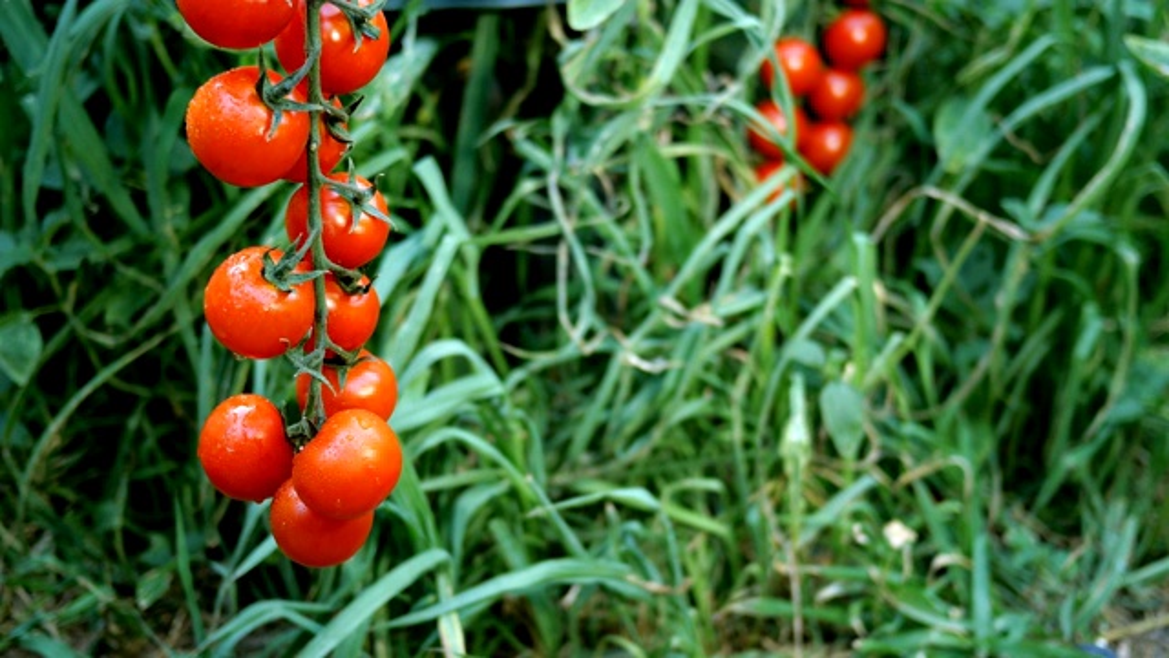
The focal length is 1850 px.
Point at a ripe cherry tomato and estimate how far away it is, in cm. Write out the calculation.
Location: (243, 130)
Opposite edges: (196, 92), (291, 167)
Size in the image = √((291 - 196)² + (167 - 92)²) = 121 px
True size ≈ 3.0 cm
Distance from the camera = focal length × true size / size in the image = 1850 × 3.0 / 121 = 45.9 cm
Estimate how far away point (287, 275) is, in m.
0.471
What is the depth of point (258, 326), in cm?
47.3
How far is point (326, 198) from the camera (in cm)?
49.1
